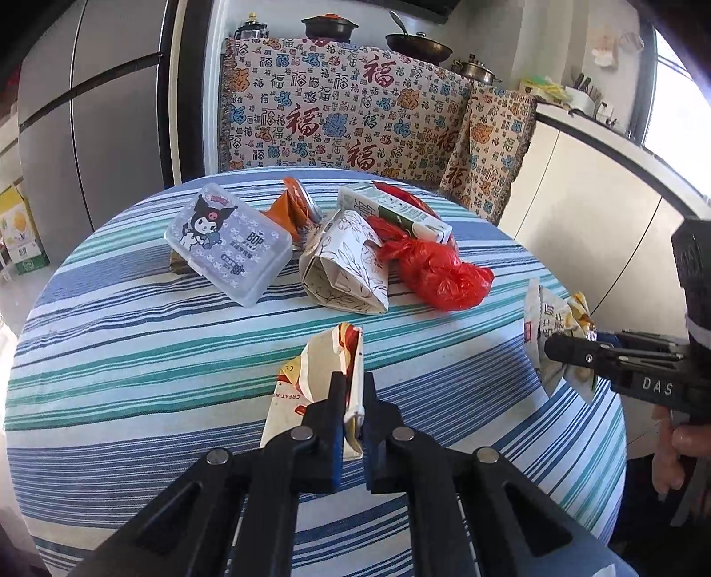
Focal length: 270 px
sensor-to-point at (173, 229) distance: 17 centimeters
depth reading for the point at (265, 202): 33 centimeters
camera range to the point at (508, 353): 20 centimeters
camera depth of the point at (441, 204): 43 centimeters
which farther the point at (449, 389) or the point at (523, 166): the point at (523, 166)
